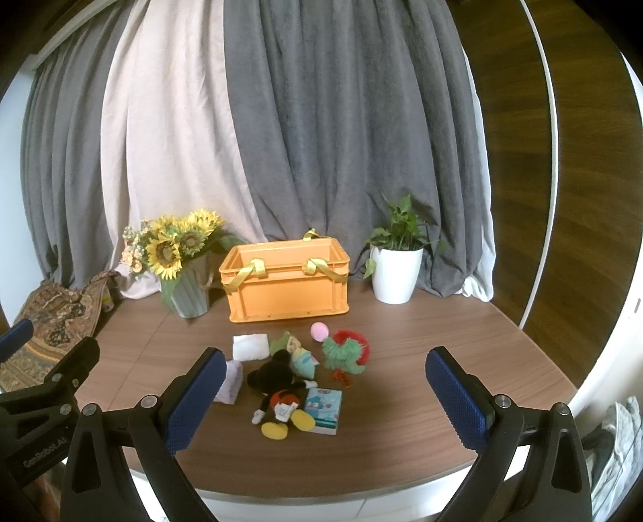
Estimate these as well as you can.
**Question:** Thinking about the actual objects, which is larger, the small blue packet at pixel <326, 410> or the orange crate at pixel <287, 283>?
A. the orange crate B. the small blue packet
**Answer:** A

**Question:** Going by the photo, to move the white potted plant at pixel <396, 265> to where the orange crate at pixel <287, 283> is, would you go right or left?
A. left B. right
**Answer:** A

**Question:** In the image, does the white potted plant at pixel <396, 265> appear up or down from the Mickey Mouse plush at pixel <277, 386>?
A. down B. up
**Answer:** B

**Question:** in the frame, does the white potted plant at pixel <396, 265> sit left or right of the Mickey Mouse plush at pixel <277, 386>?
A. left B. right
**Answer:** B

